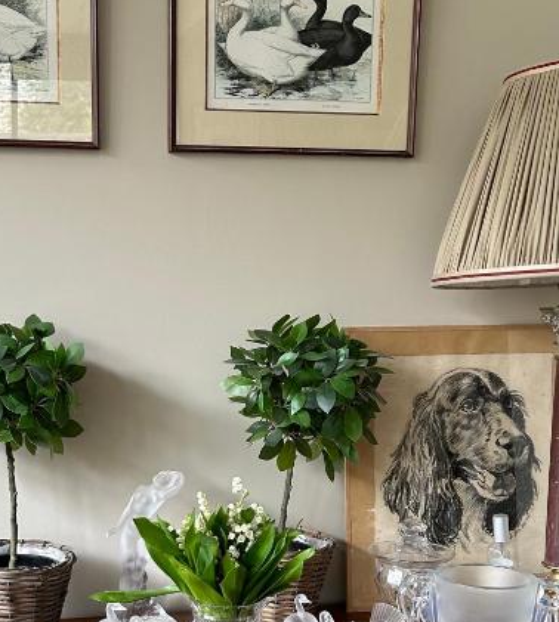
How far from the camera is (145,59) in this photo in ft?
4.96

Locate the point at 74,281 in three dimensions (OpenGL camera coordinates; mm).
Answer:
(-344, 49, -1496)

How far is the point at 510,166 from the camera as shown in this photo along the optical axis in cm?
138

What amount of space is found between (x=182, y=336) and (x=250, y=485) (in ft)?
0.95

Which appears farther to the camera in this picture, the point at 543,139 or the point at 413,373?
the point at 413,373

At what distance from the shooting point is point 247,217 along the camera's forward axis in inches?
61.5

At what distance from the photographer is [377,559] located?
1.51 m

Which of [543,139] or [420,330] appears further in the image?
[420,330]

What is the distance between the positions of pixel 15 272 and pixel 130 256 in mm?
193

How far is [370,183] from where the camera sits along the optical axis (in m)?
1.61

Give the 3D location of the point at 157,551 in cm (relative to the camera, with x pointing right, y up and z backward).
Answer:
(-15, -30, -110)

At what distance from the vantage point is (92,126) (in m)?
1.48

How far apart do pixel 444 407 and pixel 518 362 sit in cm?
16

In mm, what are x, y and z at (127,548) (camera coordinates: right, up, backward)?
(-246, -386, -1416)

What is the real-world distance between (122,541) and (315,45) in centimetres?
89

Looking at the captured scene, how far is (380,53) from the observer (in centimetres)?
159

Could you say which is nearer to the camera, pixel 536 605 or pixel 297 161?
pixel 536 605

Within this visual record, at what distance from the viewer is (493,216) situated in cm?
137

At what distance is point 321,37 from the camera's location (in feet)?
5.16

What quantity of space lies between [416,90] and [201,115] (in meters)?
0.38

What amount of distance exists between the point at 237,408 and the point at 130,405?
0.61ft
